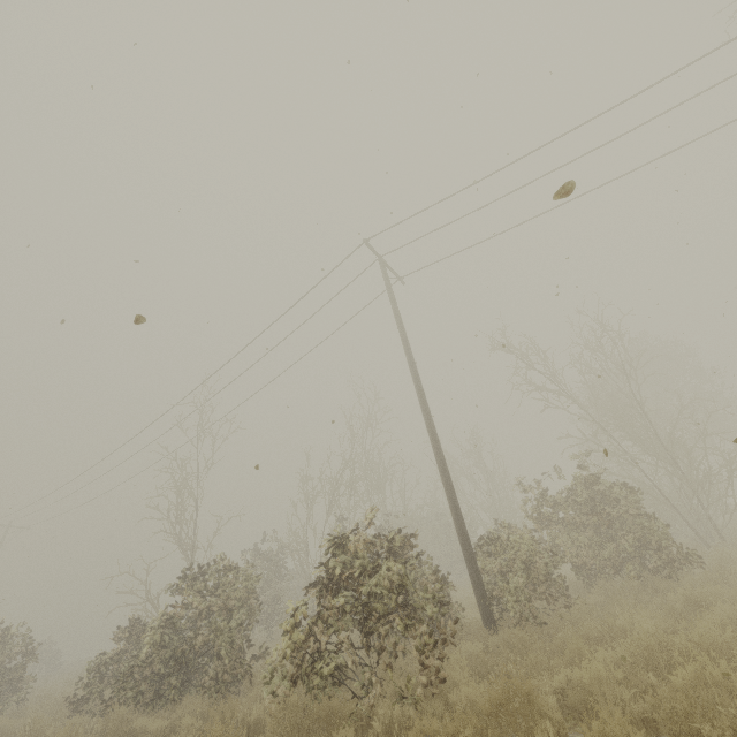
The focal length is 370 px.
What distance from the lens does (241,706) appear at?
25.0ft

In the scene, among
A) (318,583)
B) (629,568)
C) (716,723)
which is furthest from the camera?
(629,568)

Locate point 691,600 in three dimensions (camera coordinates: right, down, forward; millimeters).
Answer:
(5999, 4309, 6844)

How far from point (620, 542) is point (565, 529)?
142cm

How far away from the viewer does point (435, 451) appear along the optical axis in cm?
1031

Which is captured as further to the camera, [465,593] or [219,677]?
[465,593]

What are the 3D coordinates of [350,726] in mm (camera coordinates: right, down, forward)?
(-239, 4783, 4930)

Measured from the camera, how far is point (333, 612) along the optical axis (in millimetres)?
6883

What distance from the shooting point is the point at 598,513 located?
10195mm

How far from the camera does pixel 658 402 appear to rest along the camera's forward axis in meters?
27.6

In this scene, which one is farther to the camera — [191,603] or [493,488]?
[493,488]

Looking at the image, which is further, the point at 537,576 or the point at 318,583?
the point at 537,576

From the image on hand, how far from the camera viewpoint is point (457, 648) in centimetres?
710

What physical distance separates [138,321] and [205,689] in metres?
9.55

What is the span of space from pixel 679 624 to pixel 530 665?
2.72 metres

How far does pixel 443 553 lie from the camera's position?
24766mm

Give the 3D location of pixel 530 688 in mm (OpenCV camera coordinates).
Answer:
(1811, 3577, 4125)

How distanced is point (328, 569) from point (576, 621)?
532 cm

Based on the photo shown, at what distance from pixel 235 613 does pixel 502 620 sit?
6443 millimetres

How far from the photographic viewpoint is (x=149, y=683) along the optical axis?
917cm

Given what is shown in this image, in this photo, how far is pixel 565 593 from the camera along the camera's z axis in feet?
29.7

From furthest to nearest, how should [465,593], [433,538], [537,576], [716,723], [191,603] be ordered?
[433,538], [465,593], [191,603], [537,576], [716,723]

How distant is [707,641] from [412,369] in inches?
327
